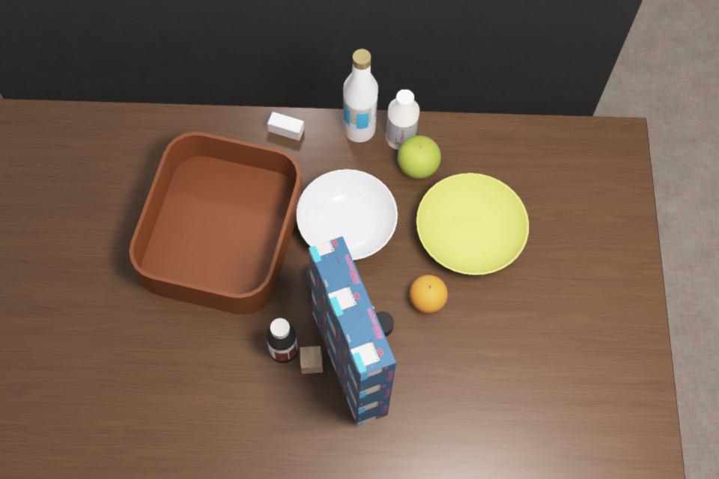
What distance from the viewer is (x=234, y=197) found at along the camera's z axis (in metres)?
1.838

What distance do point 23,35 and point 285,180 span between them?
73.4 centimetres

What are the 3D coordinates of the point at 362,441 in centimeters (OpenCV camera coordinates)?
(0.4, 32.8, 166.2)

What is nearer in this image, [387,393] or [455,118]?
[387,393]

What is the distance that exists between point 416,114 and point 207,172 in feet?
1.288

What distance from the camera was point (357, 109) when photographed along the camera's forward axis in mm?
1791

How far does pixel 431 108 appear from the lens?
2396 mm

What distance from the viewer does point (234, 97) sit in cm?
237.2

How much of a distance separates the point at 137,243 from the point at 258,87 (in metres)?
0.711

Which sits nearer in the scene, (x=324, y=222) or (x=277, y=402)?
(x=277, y=402)

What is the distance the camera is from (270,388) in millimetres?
1696

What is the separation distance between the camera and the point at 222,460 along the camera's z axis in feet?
5.396

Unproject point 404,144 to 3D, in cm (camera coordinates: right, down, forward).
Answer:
(7.9, -16.9, 182.5)

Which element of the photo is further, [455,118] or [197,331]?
[455,118]

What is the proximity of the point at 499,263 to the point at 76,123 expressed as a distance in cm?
82.0

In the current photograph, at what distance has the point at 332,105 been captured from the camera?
2391 millimetres

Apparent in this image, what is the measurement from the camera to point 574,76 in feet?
7.418

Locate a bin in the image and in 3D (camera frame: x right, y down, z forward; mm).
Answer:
[217, 223], at (-252, -29, 1816)
